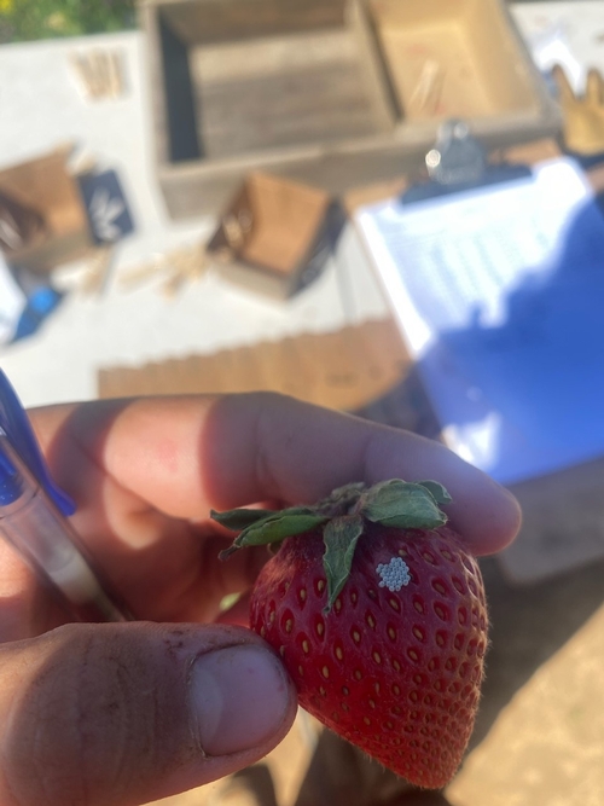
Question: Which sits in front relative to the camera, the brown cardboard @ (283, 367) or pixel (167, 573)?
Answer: pixel (167, 573)

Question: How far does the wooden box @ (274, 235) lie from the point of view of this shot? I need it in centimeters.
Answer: 77.6 cm

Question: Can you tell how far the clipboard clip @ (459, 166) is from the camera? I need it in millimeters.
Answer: 743 mm

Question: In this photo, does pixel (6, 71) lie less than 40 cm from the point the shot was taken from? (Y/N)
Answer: N

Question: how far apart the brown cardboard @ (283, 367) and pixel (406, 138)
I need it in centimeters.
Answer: 22.3 cm

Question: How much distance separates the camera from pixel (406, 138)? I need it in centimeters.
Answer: 74.3 cm

